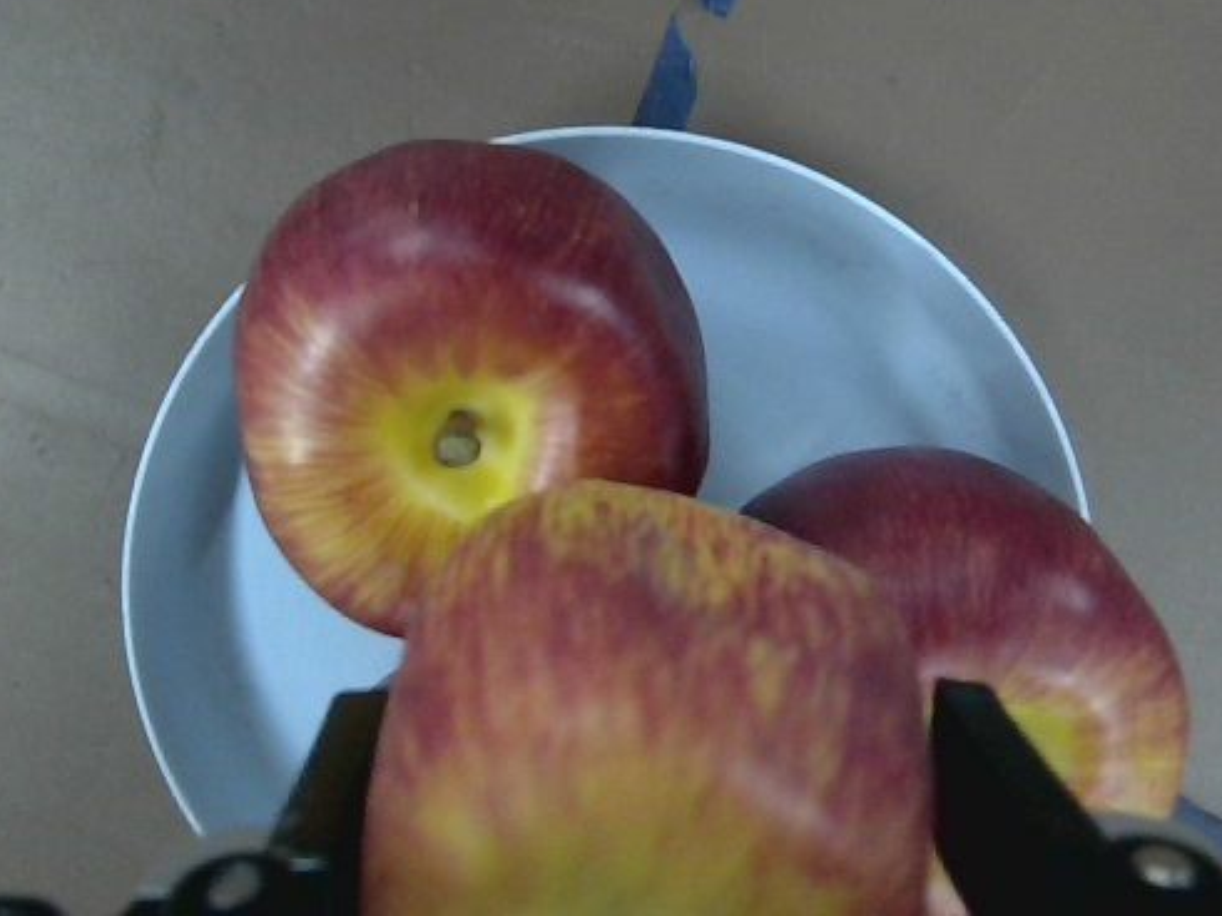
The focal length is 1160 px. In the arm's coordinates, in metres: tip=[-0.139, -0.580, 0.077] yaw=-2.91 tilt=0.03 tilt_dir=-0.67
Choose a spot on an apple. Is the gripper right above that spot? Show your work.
Apple: pixel (471, 329)
Where the gripper would land: (640, 575)
Offset right in the picture ~ -0.025 m
Offset up in the picture ~ 0.057 m
Picture right, in the arm's axes = (cos(yaw), sin(yaw)) = (cos(-2.91), sin(-2.91)) = (-0.973, -0.230)
Picture up, in the arm's axes = (-sin(yaw), cos(yaw)) = (0.230, -0.973)
Move = offset right * picture right + offset up * picture up = -0.025 * (-0.973, -0.230) + 0.057 * (0.230, -0.973) = (0.037, -0.050) m
Goal = tip + move = (-0.139, -0.580) + (0.037, -0.050) = (-0.102, -0.630) m
Length of the move = sqrt(0.037**2 + (-0.050)**2) = 0.062 m
Lined up (within 0.02 m)? 0.062 >= 0.02, so no
